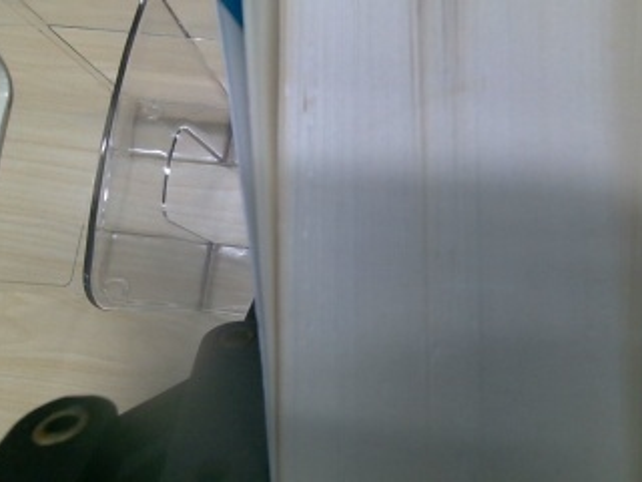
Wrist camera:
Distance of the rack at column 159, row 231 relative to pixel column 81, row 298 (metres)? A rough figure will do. 0.07 m
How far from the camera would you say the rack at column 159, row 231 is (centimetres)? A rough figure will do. 30 cm
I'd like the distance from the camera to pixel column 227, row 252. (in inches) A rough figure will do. 12 in
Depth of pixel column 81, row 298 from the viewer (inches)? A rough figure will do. 12 in
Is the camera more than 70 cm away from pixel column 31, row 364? no
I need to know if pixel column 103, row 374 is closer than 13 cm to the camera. no
